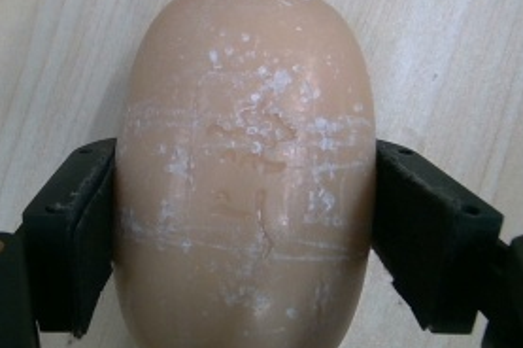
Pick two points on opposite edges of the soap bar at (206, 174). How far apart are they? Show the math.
Physical size ≈ 5.2 cm
Edge pixels: (116, 174), (374, 174)
Apparent size = 374 − 116 = 258 px
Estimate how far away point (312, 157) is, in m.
0.074
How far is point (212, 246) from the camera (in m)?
0.072
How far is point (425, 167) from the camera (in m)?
0.081
